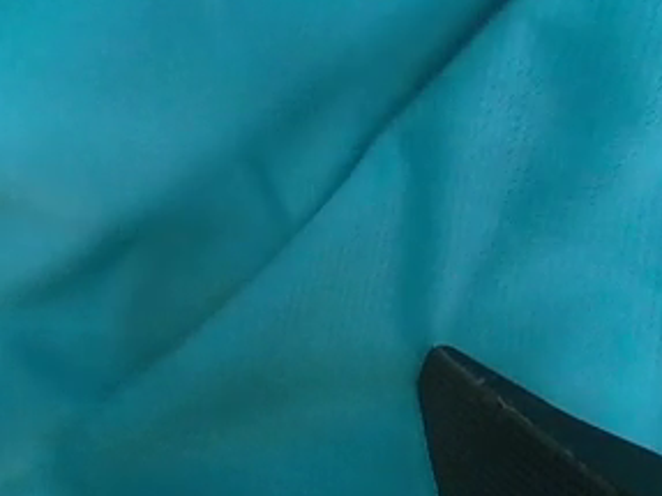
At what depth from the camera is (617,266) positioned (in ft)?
0.484

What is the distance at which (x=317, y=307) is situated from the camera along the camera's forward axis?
0.149 meters

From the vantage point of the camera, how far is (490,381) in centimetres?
13.1

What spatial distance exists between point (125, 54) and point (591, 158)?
0.071 metres

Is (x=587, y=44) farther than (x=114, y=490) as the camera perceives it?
No

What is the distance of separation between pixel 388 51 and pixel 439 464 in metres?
0.064

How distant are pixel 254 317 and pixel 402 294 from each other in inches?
0.95

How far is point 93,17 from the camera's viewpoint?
0.135m

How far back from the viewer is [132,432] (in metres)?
0.156

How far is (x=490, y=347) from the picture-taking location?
0.151 metres

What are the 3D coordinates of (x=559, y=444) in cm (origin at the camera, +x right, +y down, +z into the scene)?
(2.5, 2.2, 10.5)

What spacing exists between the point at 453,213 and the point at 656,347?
0.122 ft

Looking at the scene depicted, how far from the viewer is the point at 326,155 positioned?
14.6 cm

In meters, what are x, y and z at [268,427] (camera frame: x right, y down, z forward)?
(-0.011, 0.031, 0.155)

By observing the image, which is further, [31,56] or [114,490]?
[114,490]

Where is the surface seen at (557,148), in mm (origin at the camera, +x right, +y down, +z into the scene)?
(33, -15, 142)

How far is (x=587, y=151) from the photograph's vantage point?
0.141m

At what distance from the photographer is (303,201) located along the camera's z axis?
0.149 meters

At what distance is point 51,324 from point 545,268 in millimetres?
81

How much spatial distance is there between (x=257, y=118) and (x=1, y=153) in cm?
4.1
